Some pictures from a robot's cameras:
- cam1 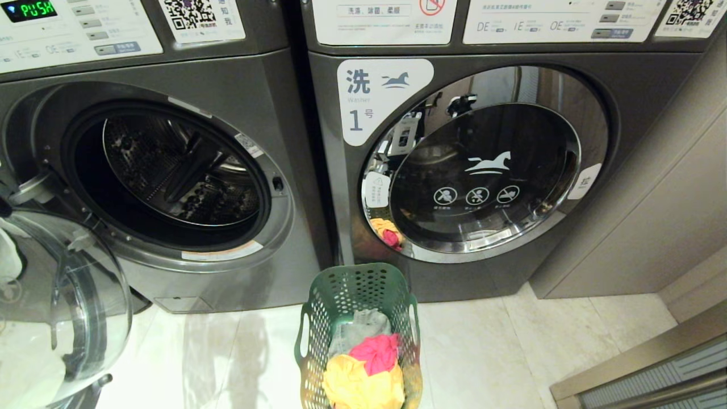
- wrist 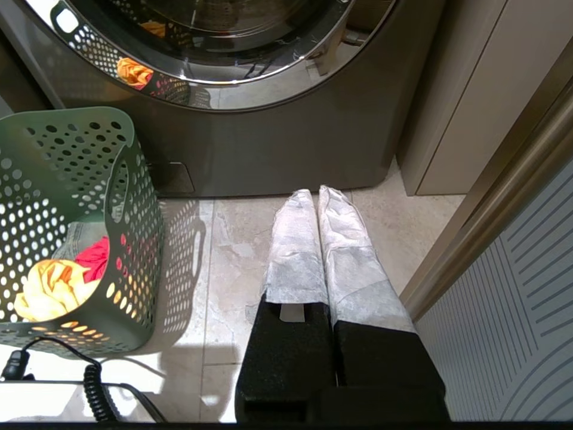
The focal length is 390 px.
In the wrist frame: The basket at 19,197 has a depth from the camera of 73.0 centimeters.
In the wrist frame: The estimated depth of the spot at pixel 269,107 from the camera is 68.0 centimeters.
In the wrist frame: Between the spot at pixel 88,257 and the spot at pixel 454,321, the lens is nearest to the spot at pixel 454,321.
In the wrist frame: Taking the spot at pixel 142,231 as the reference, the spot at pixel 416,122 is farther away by 12.4 centimeters.
